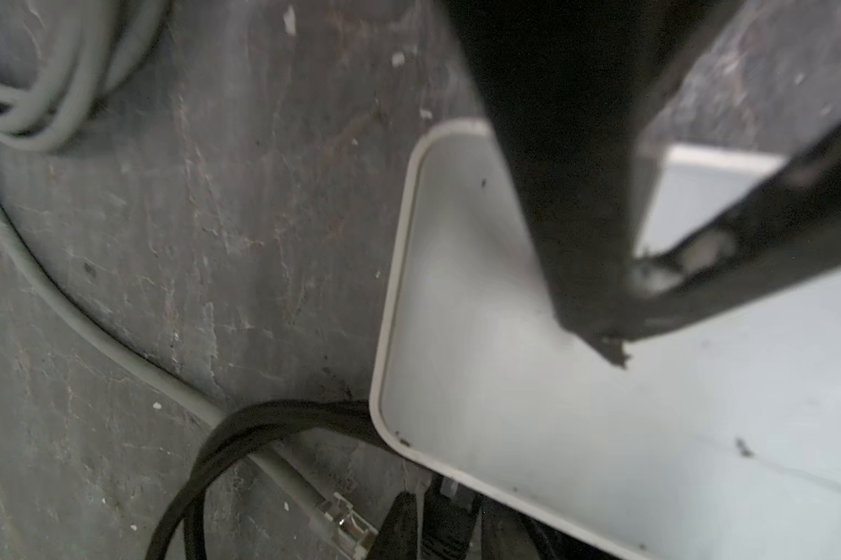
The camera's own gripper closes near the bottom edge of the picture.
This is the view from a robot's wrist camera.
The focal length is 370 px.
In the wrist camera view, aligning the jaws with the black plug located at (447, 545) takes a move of 0.0 cm right and 0.5 cm down.
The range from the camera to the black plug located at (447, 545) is 9.4 cm.
